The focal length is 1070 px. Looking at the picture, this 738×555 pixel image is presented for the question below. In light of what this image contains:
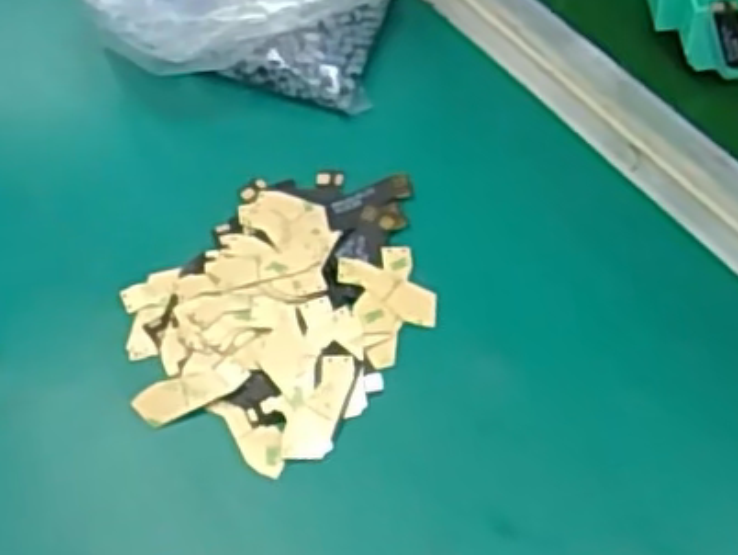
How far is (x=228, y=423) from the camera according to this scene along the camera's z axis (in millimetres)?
338

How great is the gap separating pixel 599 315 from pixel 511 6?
0.16m

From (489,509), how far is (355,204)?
0.398 ft

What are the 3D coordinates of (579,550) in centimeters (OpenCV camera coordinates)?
(5.9, 7.7, 30.4)

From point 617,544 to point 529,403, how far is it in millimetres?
50

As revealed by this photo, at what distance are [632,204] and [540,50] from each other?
86mm

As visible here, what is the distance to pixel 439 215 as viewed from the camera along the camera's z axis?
0.38 m

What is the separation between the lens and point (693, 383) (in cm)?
33.5

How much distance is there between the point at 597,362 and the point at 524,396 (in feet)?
0.09

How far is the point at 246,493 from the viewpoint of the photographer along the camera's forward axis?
0.33m

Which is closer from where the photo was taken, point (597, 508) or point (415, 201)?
point (597, 508)

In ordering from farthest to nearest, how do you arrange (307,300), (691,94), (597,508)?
(691,94) > (307,300) > (597,508)

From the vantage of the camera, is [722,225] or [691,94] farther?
[691,94]

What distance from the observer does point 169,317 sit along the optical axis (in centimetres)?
36.0

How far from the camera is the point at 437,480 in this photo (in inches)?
12.61

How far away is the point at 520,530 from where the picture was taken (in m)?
0.31

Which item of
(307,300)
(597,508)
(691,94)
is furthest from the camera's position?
(691,94)

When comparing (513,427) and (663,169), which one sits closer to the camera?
(513,427)

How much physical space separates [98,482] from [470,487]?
0.384 feet

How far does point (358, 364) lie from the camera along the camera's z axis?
0.34 m

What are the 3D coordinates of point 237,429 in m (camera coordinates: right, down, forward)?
(-0.042, 0.048, 0.337)

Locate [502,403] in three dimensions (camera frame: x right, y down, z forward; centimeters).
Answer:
(4.1, 3.9, 33.4)

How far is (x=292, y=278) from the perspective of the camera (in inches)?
14.08
